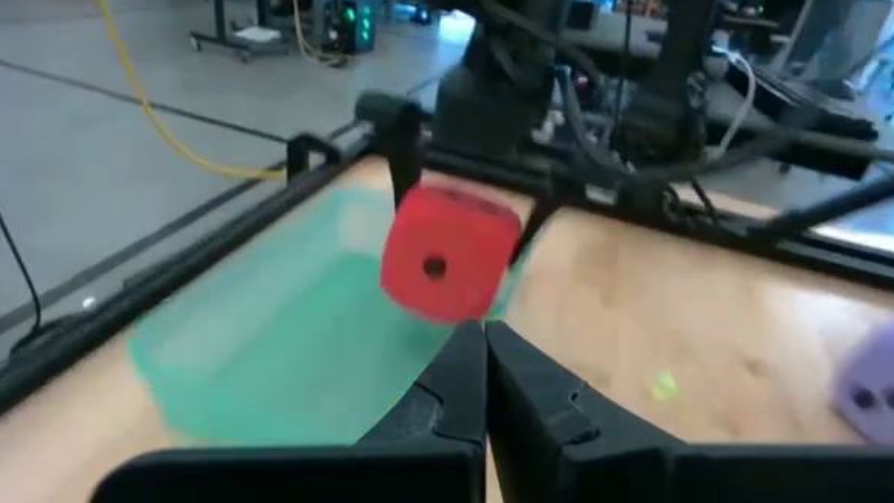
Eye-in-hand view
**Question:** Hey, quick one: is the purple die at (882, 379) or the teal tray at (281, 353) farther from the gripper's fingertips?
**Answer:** purple die

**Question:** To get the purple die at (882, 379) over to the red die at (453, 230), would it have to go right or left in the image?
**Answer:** left

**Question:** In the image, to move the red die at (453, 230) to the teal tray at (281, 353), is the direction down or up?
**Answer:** down

